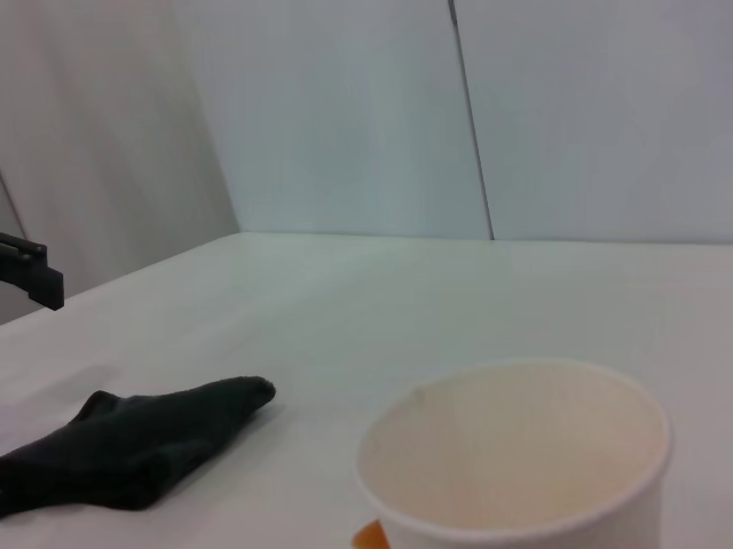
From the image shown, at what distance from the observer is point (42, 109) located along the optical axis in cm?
141.0

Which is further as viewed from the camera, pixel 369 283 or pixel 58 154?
pixel 58 154

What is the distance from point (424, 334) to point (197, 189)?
827mm

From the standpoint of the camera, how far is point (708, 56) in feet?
1.34

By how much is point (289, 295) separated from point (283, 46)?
10.12 inches

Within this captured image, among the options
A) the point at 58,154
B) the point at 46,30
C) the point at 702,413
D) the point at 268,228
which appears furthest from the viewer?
the point at 58,154

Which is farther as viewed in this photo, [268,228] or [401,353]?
[268,228]

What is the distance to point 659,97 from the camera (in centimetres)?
43.9

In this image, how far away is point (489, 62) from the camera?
20.16 inches

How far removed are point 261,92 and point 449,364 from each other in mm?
442

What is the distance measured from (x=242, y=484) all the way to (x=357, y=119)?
0.40 m

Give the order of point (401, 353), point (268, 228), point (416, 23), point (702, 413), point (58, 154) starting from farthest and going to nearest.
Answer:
point (58, 154), point (268, 228), point (416, 23), point (401, 353), point (702, 413)

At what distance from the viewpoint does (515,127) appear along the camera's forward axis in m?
0.52

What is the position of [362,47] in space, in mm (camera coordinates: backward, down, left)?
(-597, -197, 10)

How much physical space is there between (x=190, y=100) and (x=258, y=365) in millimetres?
742

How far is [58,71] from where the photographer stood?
1.30 metres

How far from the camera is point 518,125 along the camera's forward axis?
51.8cm

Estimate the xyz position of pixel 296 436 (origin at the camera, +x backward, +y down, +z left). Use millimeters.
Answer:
(-346, 80, 39)

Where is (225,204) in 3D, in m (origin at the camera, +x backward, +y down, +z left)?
(-1.135, -0.119, 0.243)

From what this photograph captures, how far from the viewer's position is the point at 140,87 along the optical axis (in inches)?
45.43

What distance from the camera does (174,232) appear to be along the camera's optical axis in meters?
1.27

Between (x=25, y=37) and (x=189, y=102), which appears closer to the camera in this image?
(x=189, y=102)

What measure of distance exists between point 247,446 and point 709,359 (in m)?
0.22
